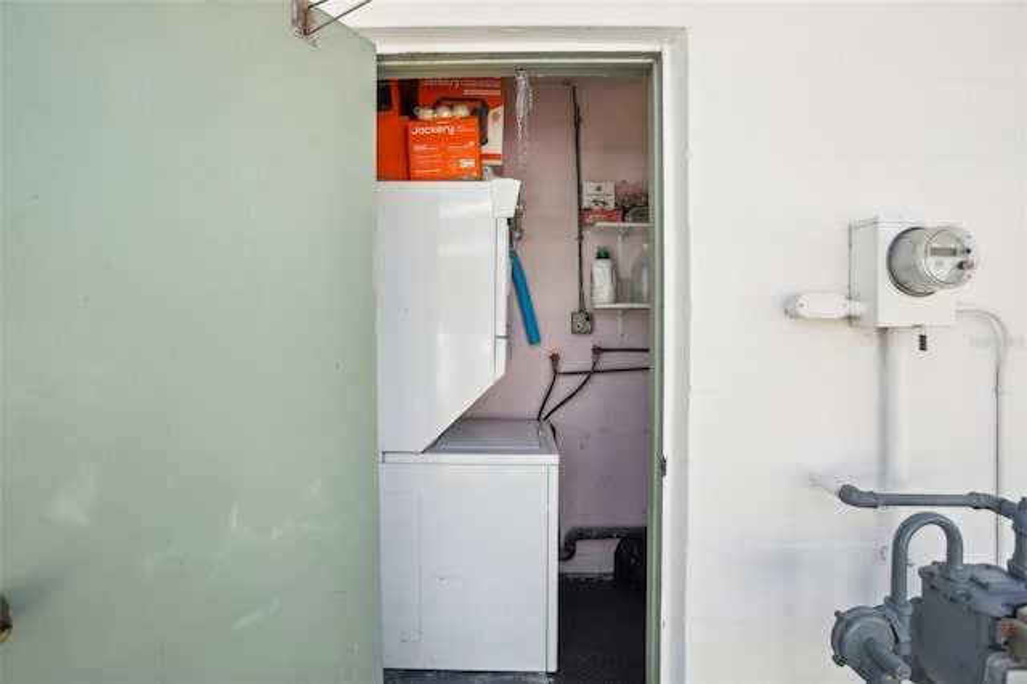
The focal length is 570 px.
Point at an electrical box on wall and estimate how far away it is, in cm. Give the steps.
Location: (907, 272)
Edges: (849, 285), (976, 256)
Apparent size = √((976 - 849)² + (285 - 256)²) = 130 px
Physical size ≈ 35.4 cm
Distance from the camera = focal length · physical size / apparent size = 570 · 35.4 / 130 = 155.2 cm
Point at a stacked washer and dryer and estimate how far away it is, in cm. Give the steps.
Location: (450, 458)
Edges: (435, 183), (478, 670)
Apparent size = √((478 - 435)² + (670 - 183)²) = 489 px
Physical size ≈ 192.8 cm
Distance from the camera = focal length · physical size / apparent size = 570 · 192.8 / 489 = 224.7 cm
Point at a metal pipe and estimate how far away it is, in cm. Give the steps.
Location: (905, 549)
Edges: (889, 598), (949, 519)
Apparent size = √((949 - 889)² + (598 - 519)²) = 99 px
Physical size ≈ 24.9 cm
Distance from the camera = focal length · physical size / apparent size = 570 · 24.9 / 99 = 143.4 cm
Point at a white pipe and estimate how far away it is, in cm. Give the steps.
Location: (998, 416)
Edges: (986, 310), (1002, 561)
Apparent size = √((1002 - 986)² + (561 - 310)²) = 252 px
Physical size ≈ 73.8 cm
Distance from the camera = focal length · physical size / apparent size = 570 · 73.8 / 252 = 166.9 cm
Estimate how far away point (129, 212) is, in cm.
117.6
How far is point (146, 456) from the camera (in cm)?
121.5
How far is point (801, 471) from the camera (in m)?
1.689
